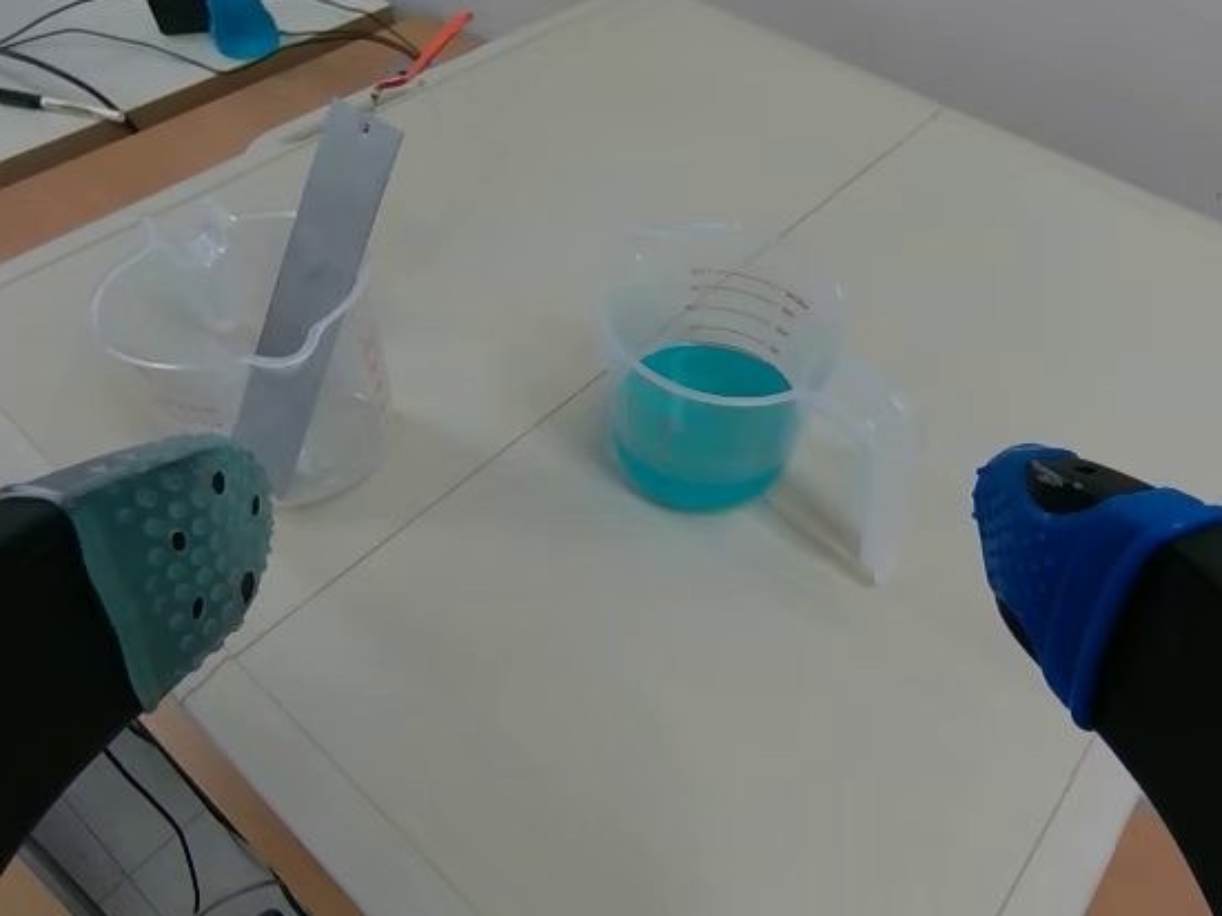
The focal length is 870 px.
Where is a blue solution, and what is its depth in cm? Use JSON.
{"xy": [242, 32], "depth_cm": 94.3}
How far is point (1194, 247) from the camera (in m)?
0.49
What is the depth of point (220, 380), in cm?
29.5
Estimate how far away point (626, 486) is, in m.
0.37
